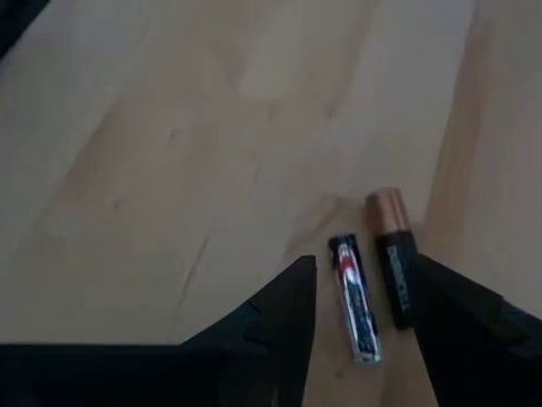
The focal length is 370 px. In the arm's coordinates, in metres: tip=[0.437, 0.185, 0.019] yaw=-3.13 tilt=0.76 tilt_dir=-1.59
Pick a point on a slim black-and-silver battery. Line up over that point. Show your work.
Slim black-and-silver battery: pixel (343, 243)
Going straight down, the gripper lands at: (352, 279)
Error right in the image ≈ -0.003 m
Error up in the image ≈ 0.012 m
Image right, in the arm's axes = (cos(yaw), sin(yaw)) = (cos(-3.13), sin(-3.13)) = (-1.000, -0.012)
Image up, in the arm's axes = (-sin(yaw), cos(yaw)) = (0.012, -1.000)
Move = error right · image right + error up · image up = -0.003 · (-1.000, -0.012) + 0.012 · (0.012, -1.000) = (0.003, -0.012) m
Goal = tip + move = (0.437, 0.185) + (0.003, -0.012) = (0.440, 0.173) m
Distance to move = √(0.003² + (-0.012)²) = 0.012 m
Lined up already (within 0.02 m)? 0.012 < 0.02, so yes
